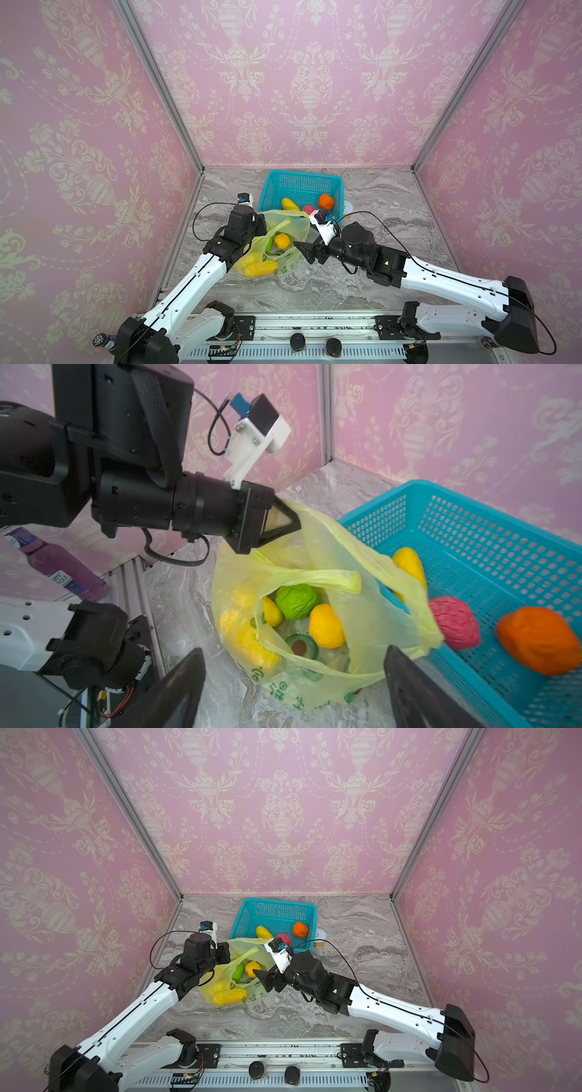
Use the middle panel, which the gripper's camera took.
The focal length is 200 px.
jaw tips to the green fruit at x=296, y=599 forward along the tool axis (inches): 8.1
